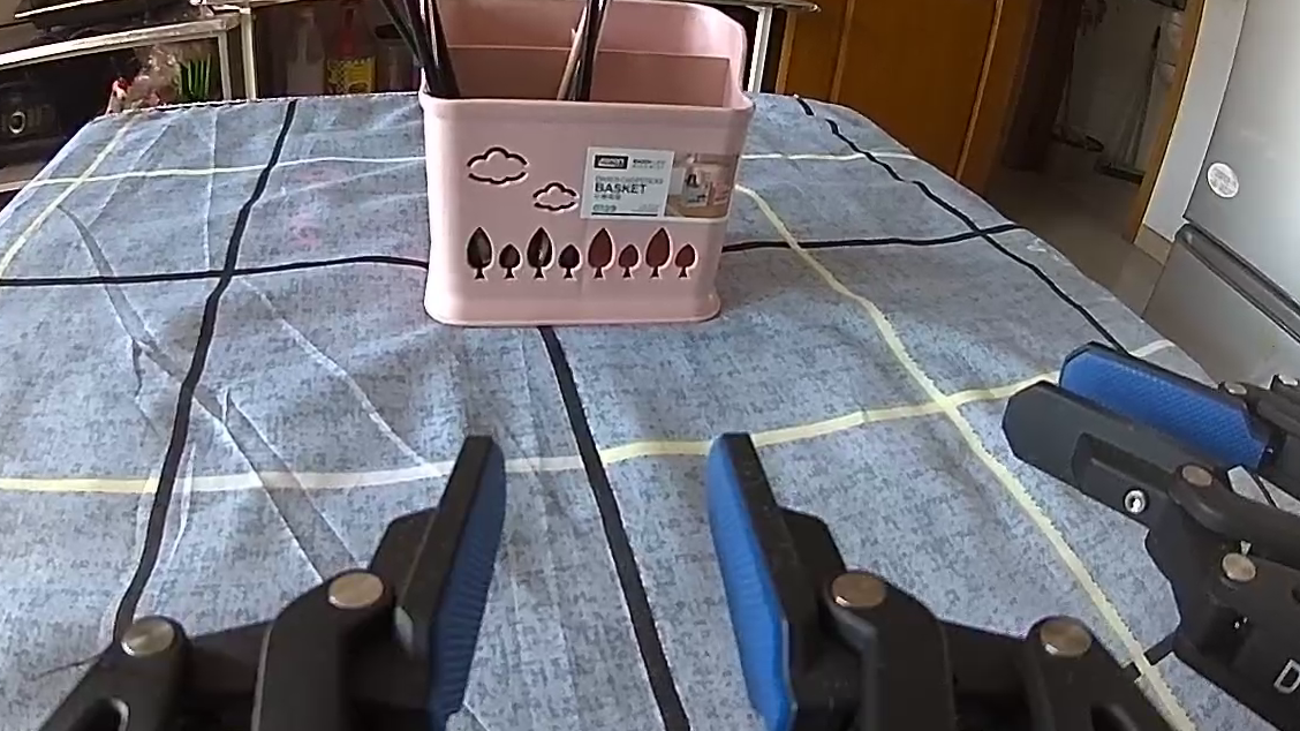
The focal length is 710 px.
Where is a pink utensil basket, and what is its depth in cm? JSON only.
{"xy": [569, 211], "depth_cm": 31.8}
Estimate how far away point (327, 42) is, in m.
1.441
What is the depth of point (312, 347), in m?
0.299
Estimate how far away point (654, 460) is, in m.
0.263
